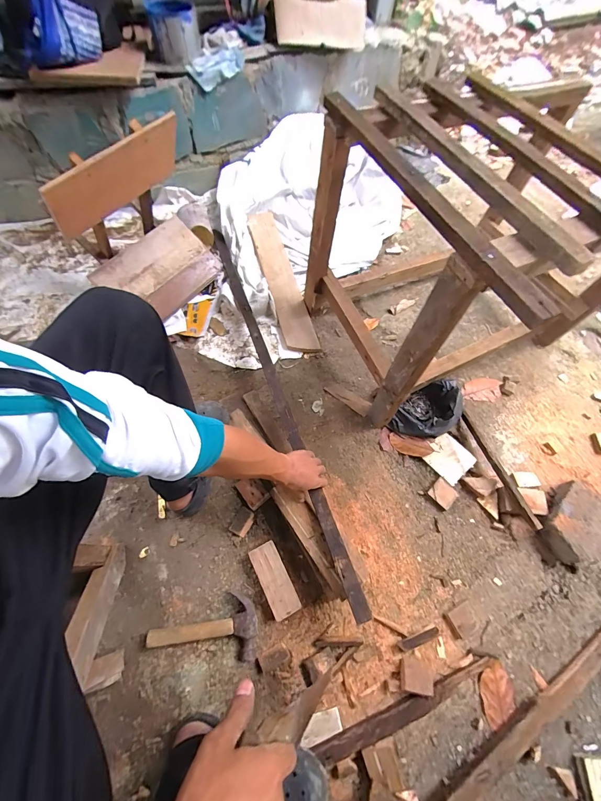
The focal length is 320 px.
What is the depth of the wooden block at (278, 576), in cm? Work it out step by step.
Edge pixels: (259, 546), (290, 616)
Physical span ≈ 17.0 cm
Span in the image = √((290 - 259)² + (616 - 546)²) = 77 px
Depth = focal length × physical span / span in the image = 320 × 17.0 / 77 = 70.6 cm
